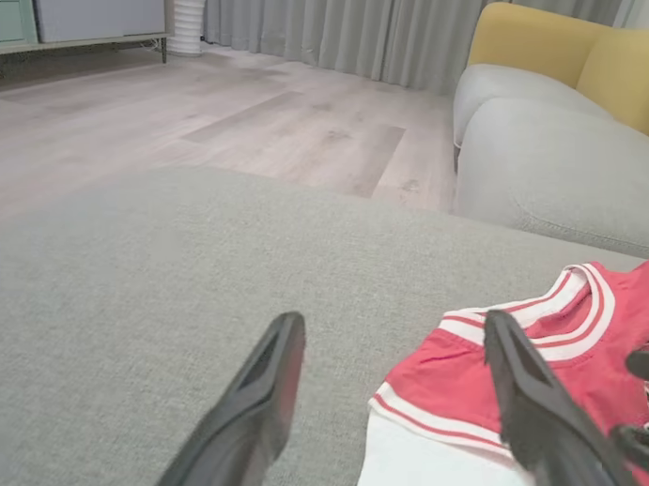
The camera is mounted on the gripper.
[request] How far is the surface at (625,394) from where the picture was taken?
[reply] Approx. 0.21 m
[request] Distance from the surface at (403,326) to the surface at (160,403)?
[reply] Approx. 0.14 m
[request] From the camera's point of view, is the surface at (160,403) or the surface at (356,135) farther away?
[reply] The surface at (356,135)
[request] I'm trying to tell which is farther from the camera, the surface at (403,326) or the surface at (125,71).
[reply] The surface at (125,71)
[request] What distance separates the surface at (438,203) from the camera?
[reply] Approx. 1.55 m
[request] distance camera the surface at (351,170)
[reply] Approx. 1.72 m
